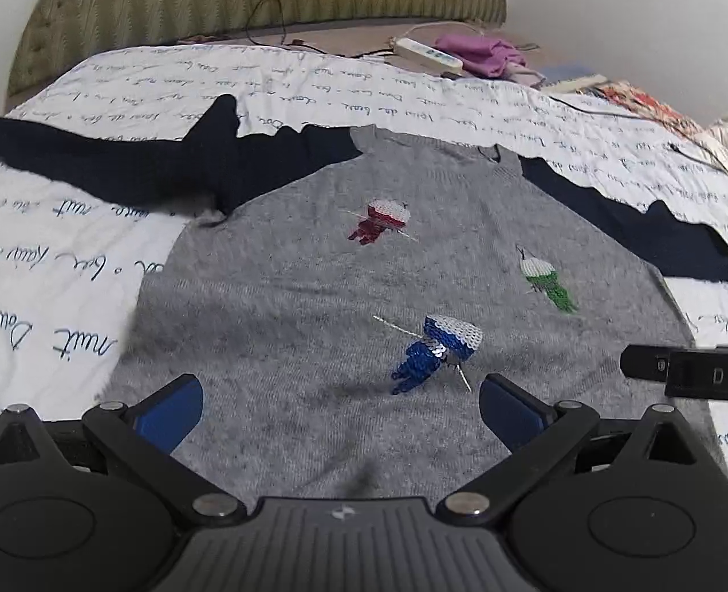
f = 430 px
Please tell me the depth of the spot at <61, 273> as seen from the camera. 26.7 cm.
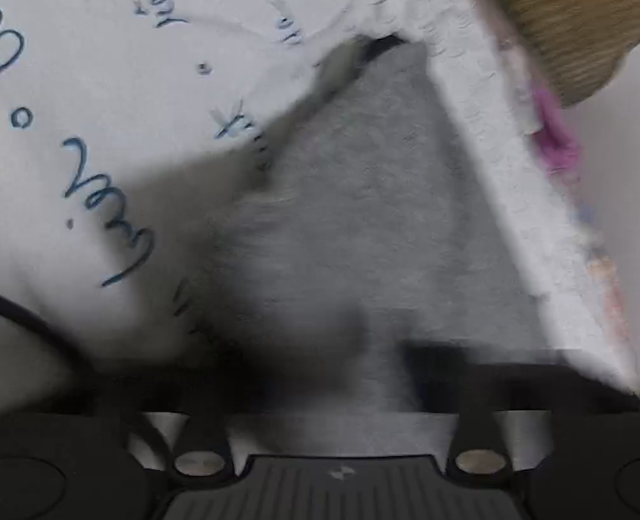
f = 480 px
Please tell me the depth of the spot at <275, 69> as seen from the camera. 19.0 cm.
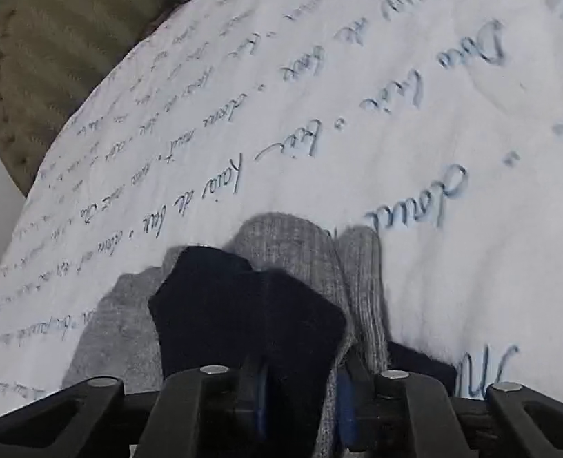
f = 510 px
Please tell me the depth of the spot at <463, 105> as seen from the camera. 17.7 cm.
